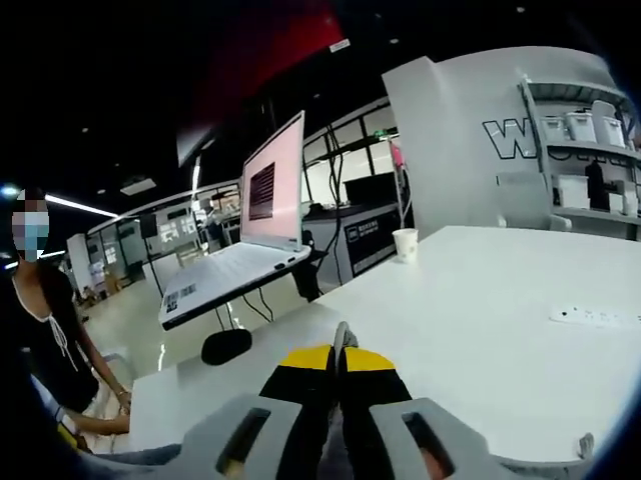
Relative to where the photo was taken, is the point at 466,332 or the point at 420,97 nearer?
the point at 466,332

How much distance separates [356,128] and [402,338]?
154.40 inches

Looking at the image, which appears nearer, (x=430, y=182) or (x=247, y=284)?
(x=247, y=284)

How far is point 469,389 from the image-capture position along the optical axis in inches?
5.92

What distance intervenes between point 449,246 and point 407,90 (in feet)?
7.826

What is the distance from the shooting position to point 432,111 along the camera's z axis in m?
1.825

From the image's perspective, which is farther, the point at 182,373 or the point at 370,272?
the point at 370,272

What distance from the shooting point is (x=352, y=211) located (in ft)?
7.582

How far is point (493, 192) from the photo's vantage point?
174.3 centimetres

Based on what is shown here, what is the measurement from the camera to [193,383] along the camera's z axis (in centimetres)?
22.0

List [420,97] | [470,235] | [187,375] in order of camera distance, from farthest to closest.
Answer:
[420,97], [470,235], [187,375]

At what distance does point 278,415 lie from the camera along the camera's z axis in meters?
0.048

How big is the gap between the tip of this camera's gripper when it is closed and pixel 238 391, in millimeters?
209

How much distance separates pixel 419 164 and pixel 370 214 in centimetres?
86.4

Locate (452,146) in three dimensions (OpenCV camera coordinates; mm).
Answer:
(1316, -1129, 1847)

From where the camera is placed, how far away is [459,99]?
5.354ft

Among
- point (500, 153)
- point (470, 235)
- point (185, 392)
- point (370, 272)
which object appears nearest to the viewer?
point (185, 392)

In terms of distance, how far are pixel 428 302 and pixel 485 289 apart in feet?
0.407

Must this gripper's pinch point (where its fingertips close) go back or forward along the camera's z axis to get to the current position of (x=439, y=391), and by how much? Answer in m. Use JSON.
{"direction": "forward", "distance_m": 0.038}

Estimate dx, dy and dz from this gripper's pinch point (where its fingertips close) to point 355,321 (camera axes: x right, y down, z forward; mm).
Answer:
(27, 69, 217)

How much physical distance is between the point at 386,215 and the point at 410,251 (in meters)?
1.936

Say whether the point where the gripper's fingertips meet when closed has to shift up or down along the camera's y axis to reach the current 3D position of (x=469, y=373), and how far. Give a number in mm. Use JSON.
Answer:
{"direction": "down", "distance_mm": 87}

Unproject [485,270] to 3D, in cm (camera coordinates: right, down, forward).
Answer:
(35.2, 5.0, 39.1)

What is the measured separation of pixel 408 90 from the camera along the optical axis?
1.900 m

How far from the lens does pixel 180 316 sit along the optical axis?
211 mm

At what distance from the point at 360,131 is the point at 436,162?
6.173 ft

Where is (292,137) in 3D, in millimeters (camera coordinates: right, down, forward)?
(-70, -197, 331)
